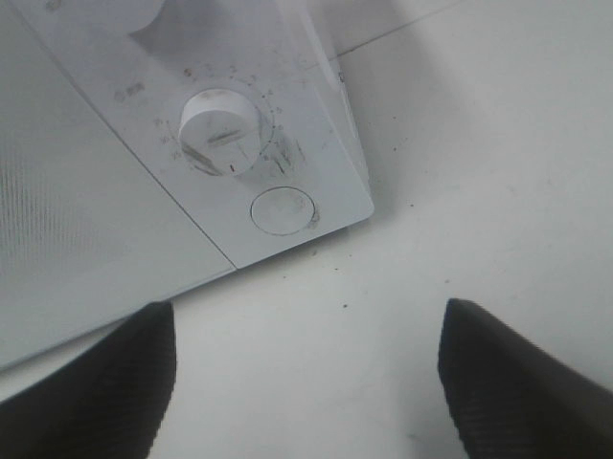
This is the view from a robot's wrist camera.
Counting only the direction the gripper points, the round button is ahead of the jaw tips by 14.8cm.
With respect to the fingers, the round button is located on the left.
